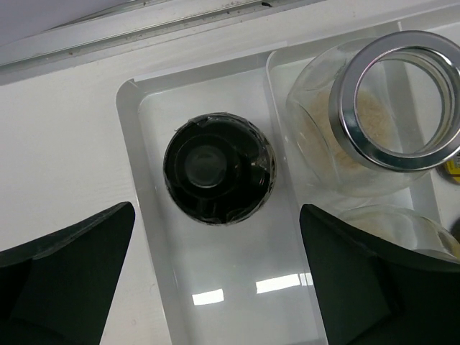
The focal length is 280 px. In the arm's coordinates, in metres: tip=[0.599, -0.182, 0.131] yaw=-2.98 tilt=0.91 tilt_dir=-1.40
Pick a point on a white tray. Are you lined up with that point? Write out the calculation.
White tray: pixel (218, 273)
Going straight down, the gripper lands at: (216, 209)
Offset right in the image ≈ -0.004 m
Offset up in the image ≈ -0.065 m
Image right, in the arm's axes = (cos(yaw), sin(yaw)) = (cos(-2.98), sin(-2.98)) = (-0.987, -0.161)
Image up, in the arm's axes = (-sin(yaw), cos(yaw)) = (0.161, -0.987)
Move = offset right × image right + offset up × image up = -0.004 × (-0.987, -0.161) + (-0.065) × (0.161, -0.987) = (-0.007, 0.065) m
New position = tip + move = (0.599, -0.182) + (-0.007, 0.065) = (0.592, -0.117) m
Length of the move = √((-0.007)² + 0.065²) = 0.065 m
Lined up (within 0.02 m)? 0.065 ≥ 0.02, so no
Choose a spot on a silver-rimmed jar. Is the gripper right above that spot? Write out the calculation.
Silver-rimmed jar: pixel (353, 123)
Going straight down, the gripper lands at: (216, 209)
Offset right in the image ≈ 0.068 m
Offset up in the image ≈ 0.043 m
Image right, in the arm's axes = (cos(yaw), sin(yaw)) = (cos(-2.98), sin(-2.98)) = (-0.987, -0.161)
Image up, in the arm's axes = (-sin(yaw), cos(yaw)) = (0.161, -0.987)
Move = offset right × image right + offset up × image up = 0.068 × (-0.987, -0.161) + 0.043 × (0.161, -0.987) = (-0.060, -0.053) m
New position = tip + move = (0.599, -0.182) + (-0.060, -0.053) = (0.539, -0.235) m
Length of the move = √((-0.060)² + (-0.053)²) = 0.080 m
Lined up (within 0.02 m)? 0.080 ≥ 0.02, so no
